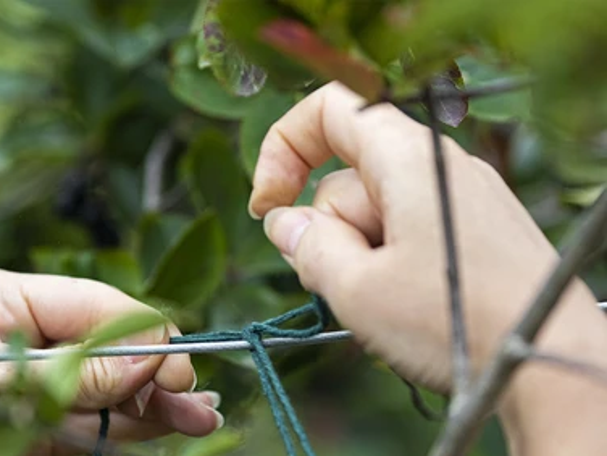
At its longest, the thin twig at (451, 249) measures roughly 75 millimetres.
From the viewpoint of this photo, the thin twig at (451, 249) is 487 millimetres away.
